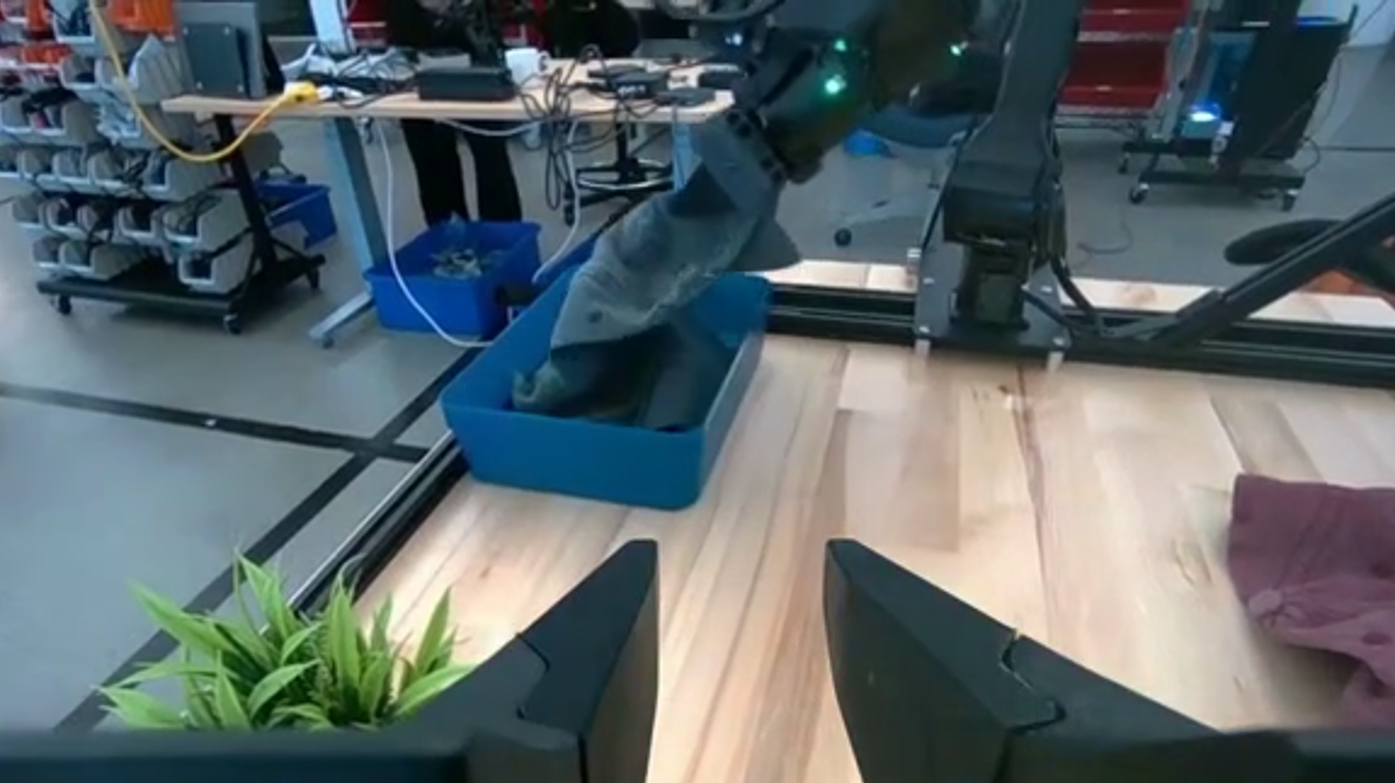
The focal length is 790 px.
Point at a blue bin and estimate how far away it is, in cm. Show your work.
Pixel: (459, 304)
Endpoints: (406, 279), (530, 279)
Size in pixels = 530 - 406 = 124 px
Real size ≈ 40.2 cm
Distance from the camera = focal length · real size / size in pixels = 790 · 40.2 / 124 = 256.1 cm
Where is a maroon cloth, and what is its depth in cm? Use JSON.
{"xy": [1333, 546], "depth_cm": 42.2}
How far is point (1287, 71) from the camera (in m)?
3.176
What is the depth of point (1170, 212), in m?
3.248
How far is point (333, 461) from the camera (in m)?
2.080
